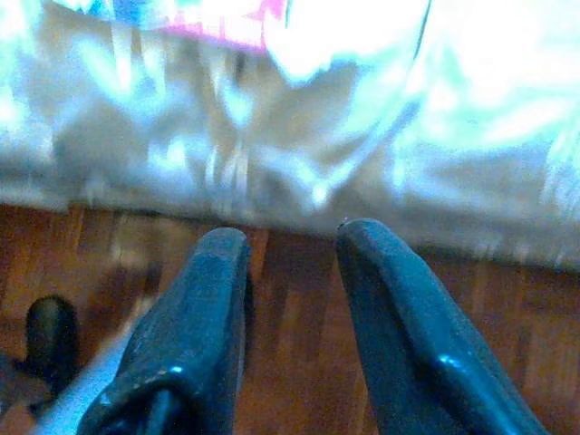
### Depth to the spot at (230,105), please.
24.3 centimeters

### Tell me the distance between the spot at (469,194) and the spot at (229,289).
26.0 centimeters

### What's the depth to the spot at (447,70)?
23.9 centimeters

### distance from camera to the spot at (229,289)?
6.6 centimeters

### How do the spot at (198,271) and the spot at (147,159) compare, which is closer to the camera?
the spot at (198,271)

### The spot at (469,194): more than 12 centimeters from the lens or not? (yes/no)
yes

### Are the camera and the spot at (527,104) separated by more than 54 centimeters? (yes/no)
no

